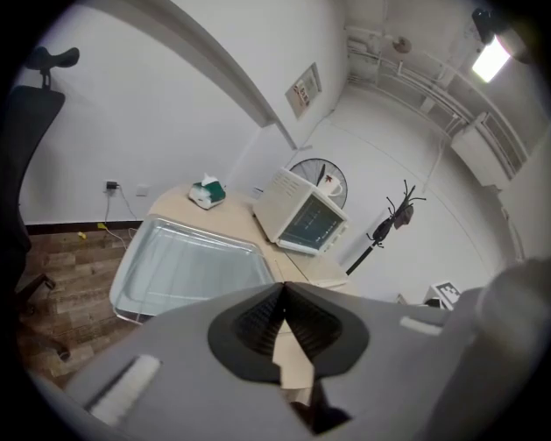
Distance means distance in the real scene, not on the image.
How distant is the point at <348, 257> from the point at <344, 245>? around 0.5 feet
Does the point at <322, 167> appear closer to the camera than the point at <344, 245> in this picture? True or false? true
Which one's nearer, the point at <369, 143> or the point at <332, 193>? the point at <332, 193>
Does the point at <348, 257> sit beyond the 2 feet mark from the camera? True or false? true
Could you estimate how far the point at <347, 154> is from the camera? around 5.1 feet
What's the z-distance of the point at <254, 160> from the camera? around 4.7 feet
